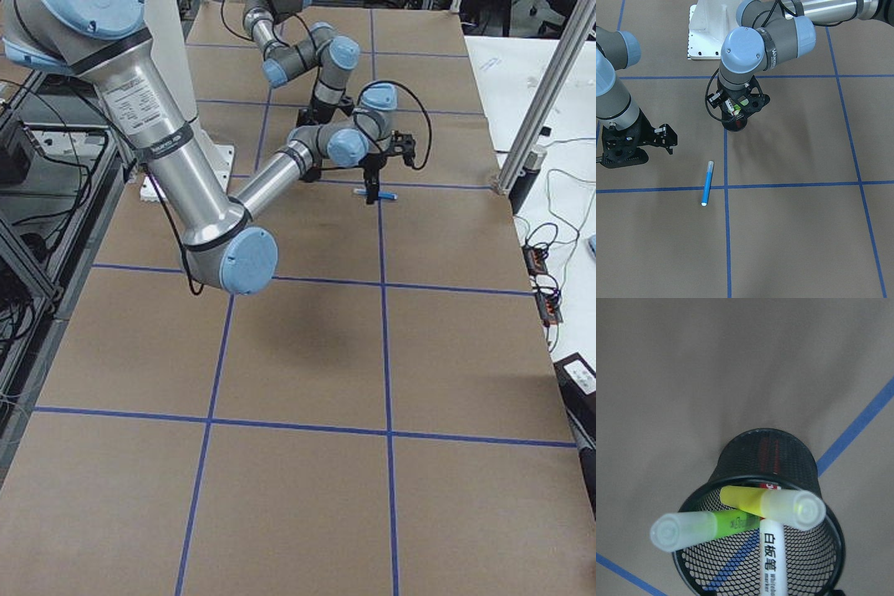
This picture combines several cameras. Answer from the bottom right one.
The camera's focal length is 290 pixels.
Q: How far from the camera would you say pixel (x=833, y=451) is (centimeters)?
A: About 22.3 centimeters
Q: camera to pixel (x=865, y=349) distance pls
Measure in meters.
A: About 0.197 meters
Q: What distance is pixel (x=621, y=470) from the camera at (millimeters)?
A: About 252 millimeters
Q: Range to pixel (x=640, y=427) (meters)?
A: About 0.236 meters
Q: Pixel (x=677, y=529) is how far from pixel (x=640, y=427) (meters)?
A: About 0.136 meters
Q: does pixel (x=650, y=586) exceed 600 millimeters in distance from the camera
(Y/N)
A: N
